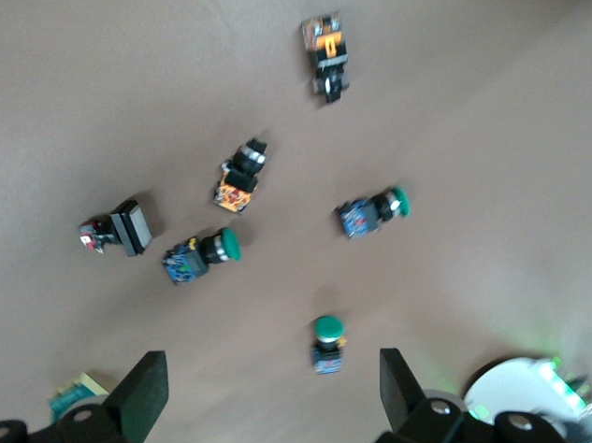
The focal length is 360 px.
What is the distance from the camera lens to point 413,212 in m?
0.454

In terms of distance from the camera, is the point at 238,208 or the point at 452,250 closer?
the point at 238,208

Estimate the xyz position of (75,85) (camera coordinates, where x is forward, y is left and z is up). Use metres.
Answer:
(0.326, 0.200, 0.123)

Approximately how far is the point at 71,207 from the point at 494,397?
2.151 feet

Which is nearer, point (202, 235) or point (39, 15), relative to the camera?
point (39, 15)

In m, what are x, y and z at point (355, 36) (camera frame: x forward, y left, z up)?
(0.359, -0.060, 0.184)

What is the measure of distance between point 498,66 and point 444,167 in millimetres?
123

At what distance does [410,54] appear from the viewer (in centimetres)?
37.7

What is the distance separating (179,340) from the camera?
0.457 metres

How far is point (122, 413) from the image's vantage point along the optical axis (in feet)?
0.369

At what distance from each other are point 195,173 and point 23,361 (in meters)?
0.307

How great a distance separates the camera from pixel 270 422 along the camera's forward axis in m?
0.550

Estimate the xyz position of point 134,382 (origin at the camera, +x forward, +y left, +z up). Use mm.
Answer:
(122, 55, -55)

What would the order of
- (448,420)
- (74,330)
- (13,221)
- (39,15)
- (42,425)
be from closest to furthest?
(448,420) → (39,15) → (13,221) → (74,330) → (42,425)

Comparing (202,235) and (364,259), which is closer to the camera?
(202,235)

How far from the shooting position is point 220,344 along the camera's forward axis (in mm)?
472

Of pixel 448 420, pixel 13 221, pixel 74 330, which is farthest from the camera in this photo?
pixel 74 330

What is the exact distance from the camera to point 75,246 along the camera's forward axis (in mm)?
382

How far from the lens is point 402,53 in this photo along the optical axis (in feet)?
1.230

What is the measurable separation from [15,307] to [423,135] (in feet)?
1.623

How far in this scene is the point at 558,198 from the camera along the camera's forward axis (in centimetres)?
49.4

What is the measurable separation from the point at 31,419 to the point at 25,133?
36.5 cm

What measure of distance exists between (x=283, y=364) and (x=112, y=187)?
0.323 meters
